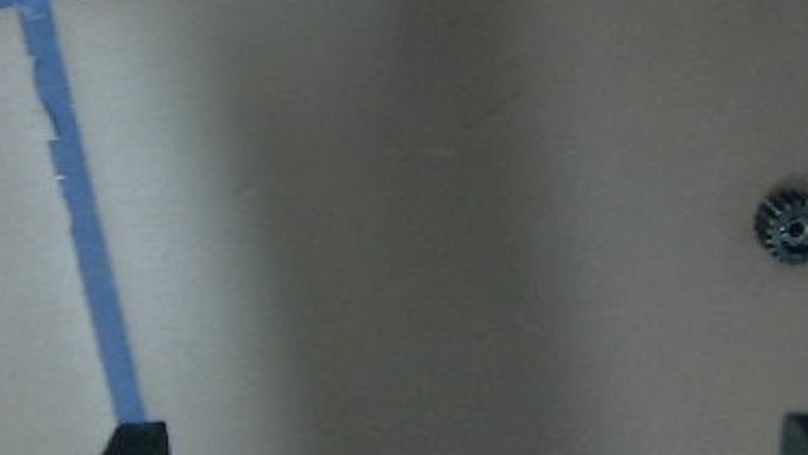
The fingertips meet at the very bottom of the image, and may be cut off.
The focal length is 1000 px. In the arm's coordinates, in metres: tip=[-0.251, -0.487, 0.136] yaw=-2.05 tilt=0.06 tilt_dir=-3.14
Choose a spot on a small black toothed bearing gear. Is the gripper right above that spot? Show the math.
Small black toothed bearing gear: at (796, 225)
Going straight down, the gripper lands at: (421, 184)
Gap right in the image ≈ 0.117 m
Gap up in the image ≈ -0.016 m
Image right, in the arm's axes = (cos(yaw), sin(yaw)) = (cos(-2.05), sin(-2.05)) = (-0.461, -0.887)
Image up, in the arm's axes = (-sin(yaw), cos(yaw)) = (0.887, -0.461)
Move = gap right × image right + gap up × image up = 0.117 × (-0.461, -0.887) + (-0.016) × (0.887, -0.461) = (-0.068, -0.096) m
Goal = tip + move = (-0.251, -0.487) + (-0.068, -0.096) = (-0.319, -0.583) m
Distance to move = √((-0.068)² + (-0.096)²) = 0.118 m
Lined up (within 0.02 m)? 0.118 ≥ 0.02, so no
